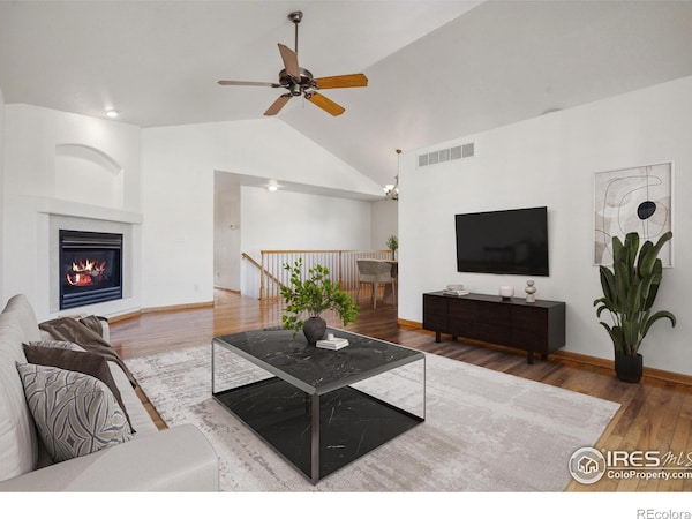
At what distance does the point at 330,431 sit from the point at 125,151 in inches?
209

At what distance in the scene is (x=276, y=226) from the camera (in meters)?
8.83

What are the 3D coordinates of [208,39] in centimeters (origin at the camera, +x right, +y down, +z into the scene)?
(-136, -216, 344)

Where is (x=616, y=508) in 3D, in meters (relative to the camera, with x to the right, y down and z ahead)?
(0.92, 0.85, 1.21)

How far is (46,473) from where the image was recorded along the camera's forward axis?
0.87 m

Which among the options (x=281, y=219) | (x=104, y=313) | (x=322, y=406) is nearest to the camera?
(x=322, y=406)

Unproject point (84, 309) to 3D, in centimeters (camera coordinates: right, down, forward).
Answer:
(-347, 66, 463)

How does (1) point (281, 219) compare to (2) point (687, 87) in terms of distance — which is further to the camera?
(1) point (281, 219)

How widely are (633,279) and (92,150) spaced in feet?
21.3

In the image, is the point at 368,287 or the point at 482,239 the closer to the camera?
the point at 482,239

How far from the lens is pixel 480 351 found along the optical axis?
12.6ft

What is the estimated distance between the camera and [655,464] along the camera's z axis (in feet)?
6.07

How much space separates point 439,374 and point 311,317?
4.62ft

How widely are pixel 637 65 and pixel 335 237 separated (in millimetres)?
7278

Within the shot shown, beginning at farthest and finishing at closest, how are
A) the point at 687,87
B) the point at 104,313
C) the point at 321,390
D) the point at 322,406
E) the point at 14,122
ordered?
the point at 104,313
the point at 14,122
the point at 687,87
the point at 322,406
the point at 321,390

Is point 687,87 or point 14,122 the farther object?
point 14,122

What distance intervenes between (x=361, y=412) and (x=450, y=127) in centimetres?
512

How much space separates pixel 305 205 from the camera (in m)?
9.38

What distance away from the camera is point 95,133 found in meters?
4.89

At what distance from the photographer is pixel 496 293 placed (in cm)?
416

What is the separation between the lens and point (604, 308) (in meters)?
3.18

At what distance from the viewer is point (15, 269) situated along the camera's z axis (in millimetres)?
4026

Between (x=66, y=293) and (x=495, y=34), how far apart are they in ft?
20.1
